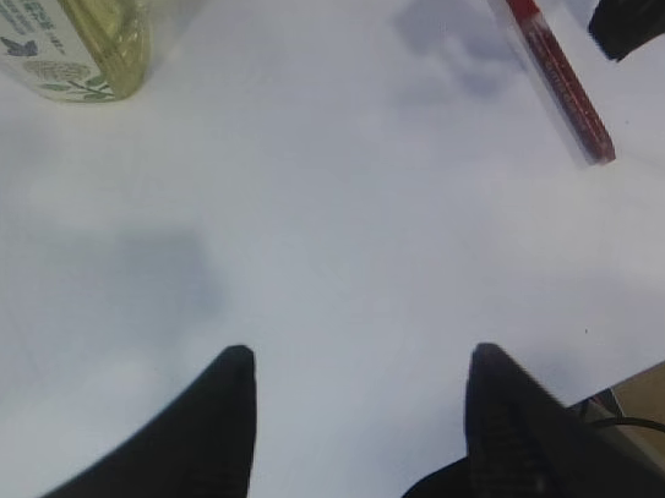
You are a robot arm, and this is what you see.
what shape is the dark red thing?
long, thin and straight

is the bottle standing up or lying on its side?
standing upright

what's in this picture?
a white tabletop with a bottle of yellowish liquid at the top left, a thin dark red stick-like item at the top right, and two black gripper fingers at the bottom.

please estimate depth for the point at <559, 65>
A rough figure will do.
35 cm

